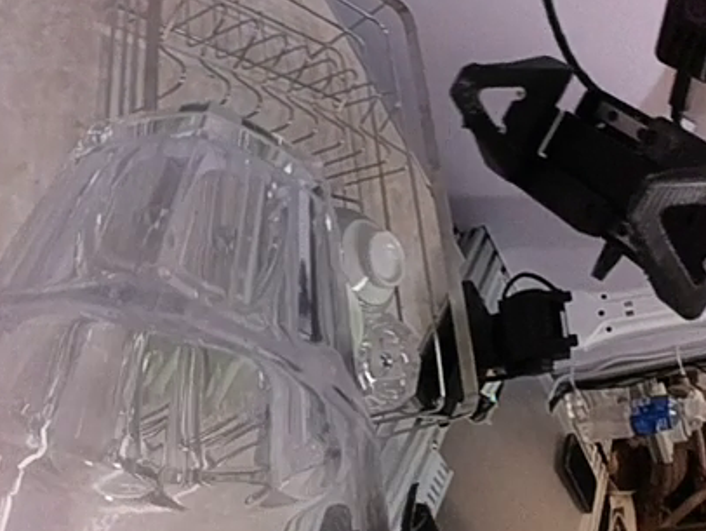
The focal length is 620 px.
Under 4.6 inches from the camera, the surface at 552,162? No
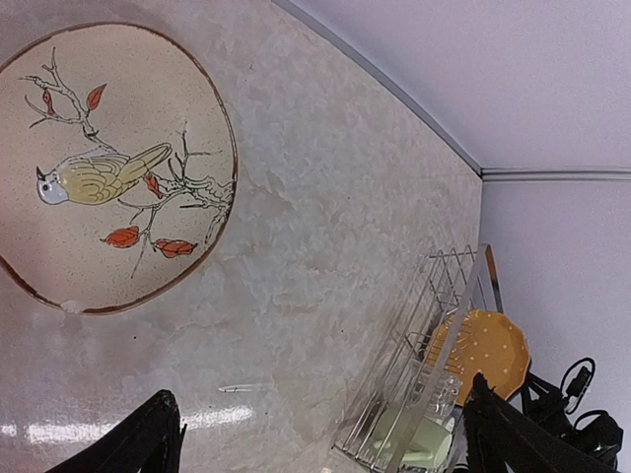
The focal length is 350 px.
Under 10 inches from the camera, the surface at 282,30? No
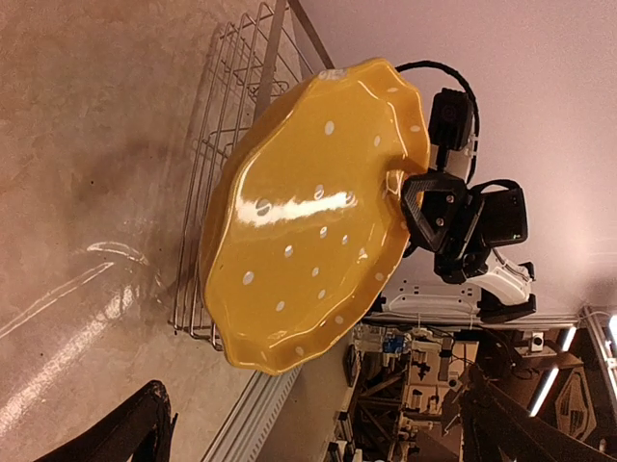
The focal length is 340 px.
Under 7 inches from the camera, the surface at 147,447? Yes
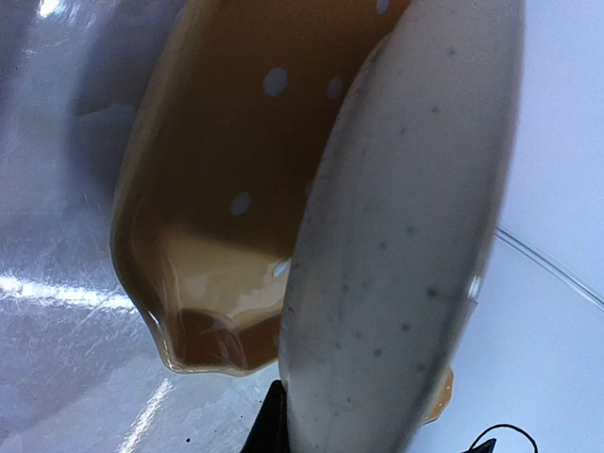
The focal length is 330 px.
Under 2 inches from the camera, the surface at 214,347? No
